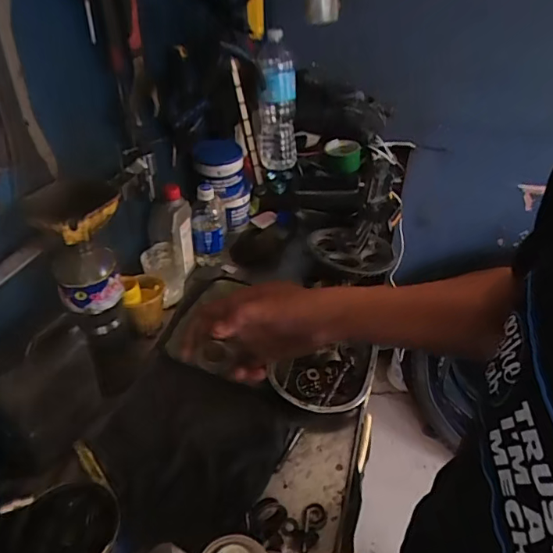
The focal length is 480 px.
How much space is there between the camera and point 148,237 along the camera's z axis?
83.6cm

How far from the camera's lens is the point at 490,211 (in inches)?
57.16

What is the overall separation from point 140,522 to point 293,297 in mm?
342

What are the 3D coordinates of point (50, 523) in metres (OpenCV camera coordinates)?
(-0.226, 0.247, 0.477)

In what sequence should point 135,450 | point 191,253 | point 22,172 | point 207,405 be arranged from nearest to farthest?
point 22,172 → point 135,450 → point 207,405 → point 191,253

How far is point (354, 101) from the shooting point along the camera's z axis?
4.140 ft

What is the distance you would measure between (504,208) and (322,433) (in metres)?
1.092

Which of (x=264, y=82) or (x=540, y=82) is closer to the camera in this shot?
(x=264, y=82)

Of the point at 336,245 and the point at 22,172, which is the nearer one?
the point at 22,172

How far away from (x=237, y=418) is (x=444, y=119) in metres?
1.035

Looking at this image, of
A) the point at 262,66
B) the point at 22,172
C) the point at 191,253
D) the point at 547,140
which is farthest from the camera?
the point at 547,140

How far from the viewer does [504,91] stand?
1305 millimetres

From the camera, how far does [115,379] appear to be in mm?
706

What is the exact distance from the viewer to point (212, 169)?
93.9cm

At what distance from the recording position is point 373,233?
98.0 cm

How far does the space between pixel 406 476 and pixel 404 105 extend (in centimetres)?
105.8

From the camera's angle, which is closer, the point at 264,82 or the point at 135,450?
the point at 135,450

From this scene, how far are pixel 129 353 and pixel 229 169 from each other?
16.54 inches

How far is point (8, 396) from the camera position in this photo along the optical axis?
1.744ft

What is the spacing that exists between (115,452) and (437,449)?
3.823 ft

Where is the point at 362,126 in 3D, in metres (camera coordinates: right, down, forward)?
(0.232, -0.403, 1.280)

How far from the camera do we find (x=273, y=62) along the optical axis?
108.1 centimetres

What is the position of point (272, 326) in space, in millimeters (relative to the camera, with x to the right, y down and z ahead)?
(-3, 45, 431)
